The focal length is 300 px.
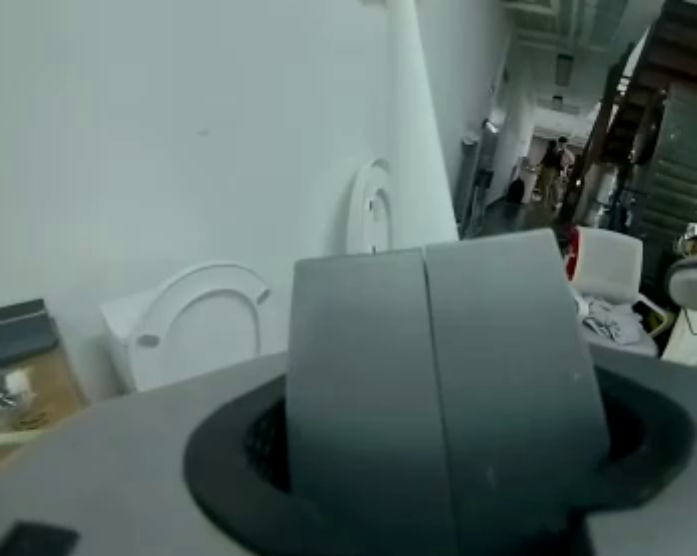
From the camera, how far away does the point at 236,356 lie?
0.765 m

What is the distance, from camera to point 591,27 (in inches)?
63.15

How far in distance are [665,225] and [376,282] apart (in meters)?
2.527

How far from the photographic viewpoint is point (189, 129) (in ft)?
2.185

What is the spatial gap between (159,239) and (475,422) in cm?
85.2

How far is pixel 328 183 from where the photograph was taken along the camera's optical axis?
1147 millimetres

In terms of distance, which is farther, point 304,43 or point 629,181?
point 629,181

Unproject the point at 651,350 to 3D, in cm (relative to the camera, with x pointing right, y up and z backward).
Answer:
(145.3, -48.2, -108.7)

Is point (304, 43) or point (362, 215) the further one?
point (362, 215)

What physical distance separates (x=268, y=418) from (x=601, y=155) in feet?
13.978

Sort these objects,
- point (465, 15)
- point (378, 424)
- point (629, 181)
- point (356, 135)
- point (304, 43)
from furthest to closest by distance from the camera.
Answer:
point (629, 181), point (465, 15), point (356, 135), point (304, 43), point (378, 424)

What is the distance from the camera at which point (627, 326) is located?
1171mm

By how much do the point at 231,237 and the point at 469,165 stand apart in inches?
81.44

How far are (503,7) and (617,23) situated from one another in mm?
1154

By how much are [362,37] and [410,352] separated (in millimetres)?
1192

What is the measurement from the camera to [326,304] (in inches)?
3.53

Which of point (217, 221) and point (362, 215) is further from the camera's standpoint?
point (362, 215)

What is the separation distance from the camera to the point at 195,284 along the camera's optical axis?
2.004 ft

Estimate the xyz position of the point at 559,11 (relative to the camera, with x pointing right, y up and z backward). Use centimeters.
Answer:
(166.7, 217.3, -145.1)

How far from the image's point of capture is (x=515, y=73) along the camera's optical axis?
280.0 cm

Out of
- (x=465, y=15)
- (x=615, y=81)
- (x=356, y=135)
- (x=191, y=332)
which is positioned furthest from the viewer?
(x=615, y=81)

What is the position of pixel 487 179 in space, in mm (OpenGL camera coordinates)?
(1225, 853, -2411)

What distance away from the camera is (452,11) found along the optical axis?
47.21 inches
